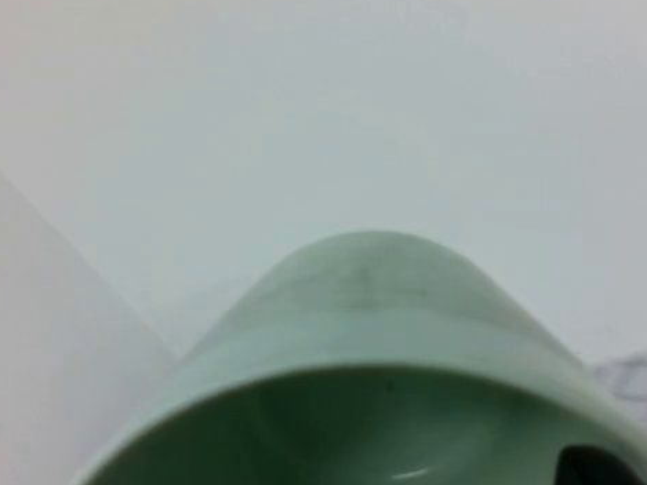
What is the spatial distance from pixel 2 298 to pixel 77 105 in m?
0.21

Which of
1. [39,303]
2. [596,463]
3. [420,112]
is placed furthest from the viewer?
[39,303]

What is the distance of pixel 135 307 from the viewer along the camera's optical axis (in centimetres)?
82.1

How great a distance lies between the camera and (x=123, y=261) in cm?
78.9

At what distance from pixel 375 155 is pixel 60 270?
0.34 meters

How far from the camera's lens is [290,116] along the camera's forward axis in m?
0.66

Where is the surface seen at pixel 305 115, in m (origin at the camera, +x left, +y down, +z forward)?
(0.014, -0.099, 0.652)

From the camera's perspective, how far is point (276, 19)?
2.025 ft

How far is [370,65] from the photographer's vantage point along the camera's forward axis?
613 millimetres

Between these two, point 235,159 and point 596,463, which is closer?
point 596,463

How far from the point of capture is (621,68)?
0.56 meters

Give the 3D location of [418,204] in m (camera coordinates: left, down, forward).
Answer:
(-0.075, -0.030, 0.667)

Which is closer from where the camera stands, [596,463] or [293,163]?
[596,463]

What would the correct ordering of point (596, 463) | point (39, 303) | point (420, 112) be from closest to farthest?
1. point (596, 463)
2. point (420, 112)
3. point (39, 303)

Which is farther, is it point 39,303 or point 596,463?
point 39,303

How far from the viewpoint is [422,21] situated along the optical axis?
58.2cm

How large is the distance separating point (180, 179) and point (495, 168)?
0.27m

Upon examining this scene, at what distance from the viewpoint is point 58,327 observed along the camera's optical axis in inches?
31.27

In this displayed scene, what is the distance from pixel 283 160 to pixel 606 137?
244mm

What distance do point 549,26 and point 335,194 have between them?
0.21 meters

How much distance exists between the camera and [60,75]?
0.69 m

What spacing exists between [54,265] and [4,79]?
0.599 feet

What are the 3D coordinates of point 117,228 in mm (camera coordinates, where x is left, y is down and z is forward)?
(191, -14, 770)
